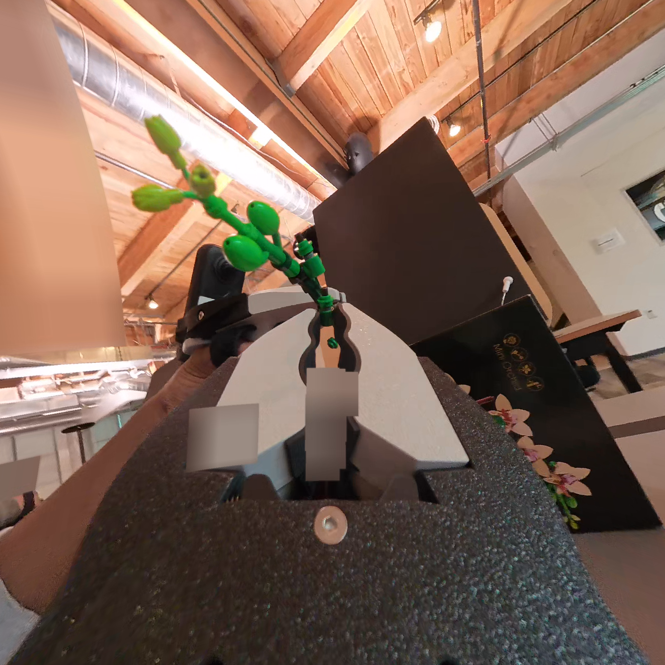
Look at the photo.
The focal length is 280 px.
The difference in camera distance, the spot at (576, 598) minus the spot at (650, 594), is -0.117 m.
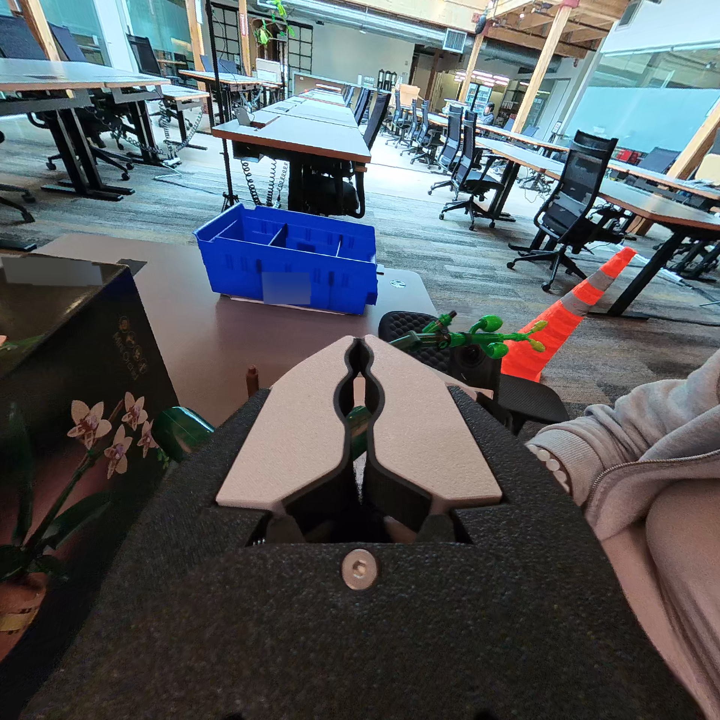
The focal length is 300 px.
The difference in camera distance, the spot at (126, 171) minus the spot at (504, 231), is -0.706 m.
